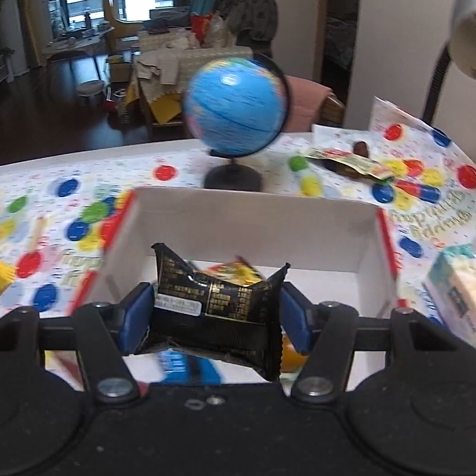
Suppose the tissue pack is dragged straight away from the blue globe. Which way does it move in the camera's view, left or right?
Right.

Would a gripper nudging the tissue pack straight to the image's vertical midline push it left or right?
Left.

